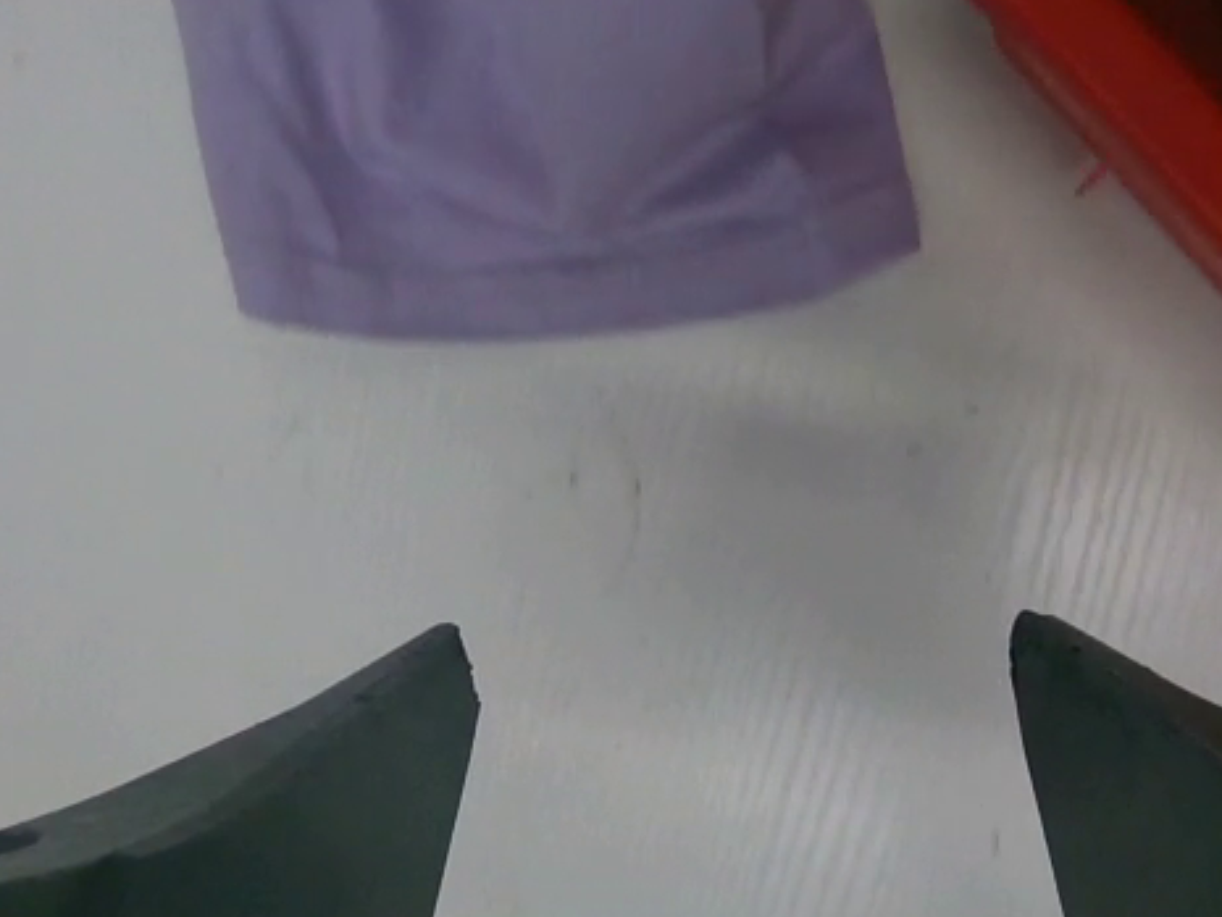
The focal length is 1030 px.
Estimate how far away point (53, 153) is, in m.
0.269
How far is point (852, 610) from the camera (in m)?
0.258
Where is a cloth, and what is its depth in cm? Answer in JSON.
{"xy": [500, 103], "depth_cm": 24.3}
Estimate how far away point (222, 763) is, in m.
0.094
